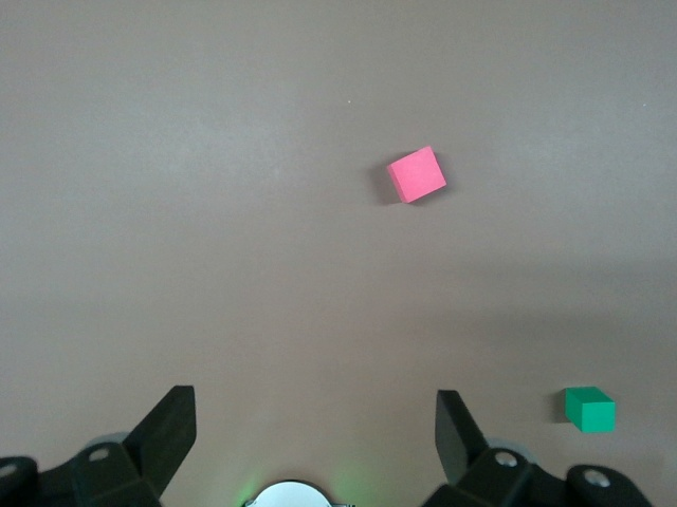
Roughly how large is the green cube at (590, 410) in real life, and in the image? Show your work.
True span ~ 7.0 cm
Opposite edges: (590, 387), (590, 432)
Apparent span = 432 - 387 = 45 px
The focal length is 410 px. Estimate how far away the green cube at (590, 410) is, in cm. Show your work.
Distance = focal length * true span / apparent span = 410 * 7.0 / 45 = 63.8 cm
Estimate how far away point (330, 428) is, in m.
0.689
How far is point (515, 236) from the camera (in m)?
0.632
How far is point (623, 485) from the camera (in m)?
0.094
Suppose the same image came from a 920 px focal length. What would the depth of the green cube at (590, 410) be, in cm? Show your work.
Distance = focal length * true span / apparent span = 920 * 7.0 / 45 = 143.1 cm
